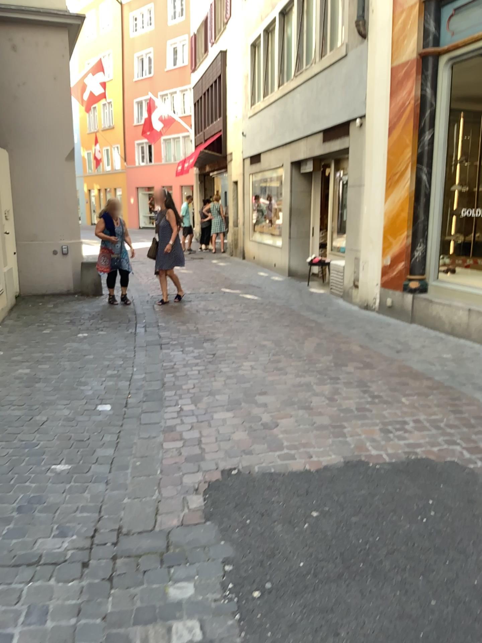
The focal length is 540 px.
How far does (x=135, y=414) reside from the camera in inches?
143

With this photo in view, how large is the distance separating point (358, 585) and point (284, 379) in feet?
7.89

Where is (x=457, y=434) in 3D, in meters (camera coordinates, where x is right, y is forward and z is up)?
(1.30, 3.27, -0.70)

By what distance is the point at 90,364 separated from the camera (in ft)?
15.5

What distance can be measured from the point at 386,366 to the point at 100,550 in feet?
10.2

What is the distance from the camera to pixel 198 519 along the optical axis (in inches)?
94.3

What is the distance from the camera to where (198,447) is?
311cm

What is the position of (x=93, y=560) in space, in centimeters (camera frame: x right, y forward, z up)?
(-59, 214, -95)

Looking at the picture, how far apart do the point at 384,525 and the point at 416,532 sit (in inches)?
5.3

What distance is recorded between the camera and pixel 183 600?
75.6 inches

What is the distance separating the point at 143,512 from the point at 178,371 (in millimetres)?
2122

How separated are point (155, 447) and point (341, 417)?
1.23m

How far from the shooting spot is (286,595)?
6.33ft

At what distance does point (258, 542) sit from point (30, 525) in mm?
999

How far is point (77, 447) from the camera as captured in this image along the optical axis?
312 cm

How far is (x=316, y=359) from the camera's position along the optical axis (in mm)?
4883

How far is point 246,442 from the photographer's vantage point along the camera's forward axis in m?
3.16

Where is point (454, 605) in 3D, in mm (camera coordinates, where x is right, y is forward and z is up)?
(735, 1866, -989)
